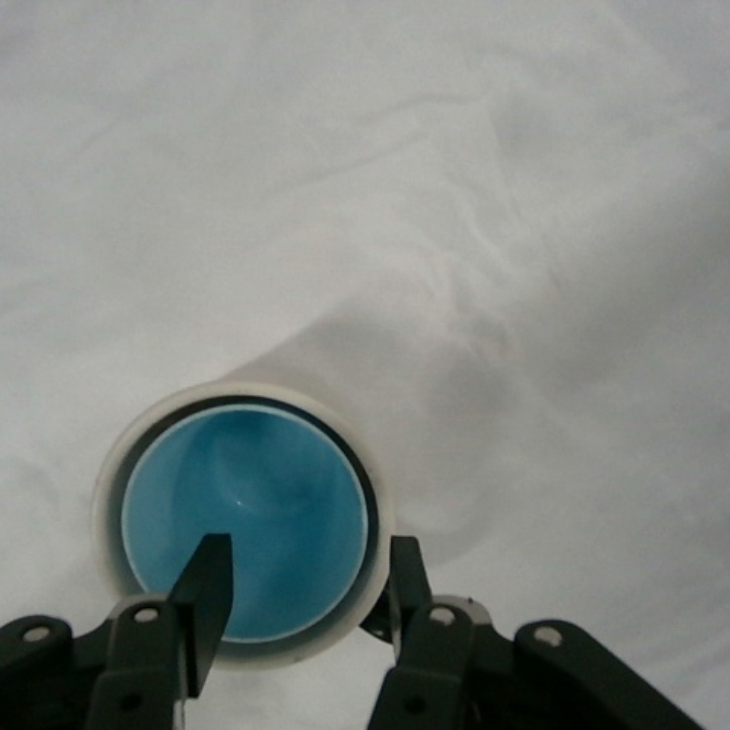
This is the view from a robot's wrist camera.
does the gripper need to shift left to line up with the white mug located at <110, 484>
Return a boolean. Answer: true
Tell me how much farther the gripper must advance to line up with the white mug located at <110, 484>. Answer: 18 millimeters
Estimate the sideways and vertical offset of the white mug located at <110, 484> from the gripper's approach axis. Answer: left: 62 millimeters, then up: 26 millimeters
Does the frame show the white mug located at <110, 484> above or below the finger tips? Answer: above
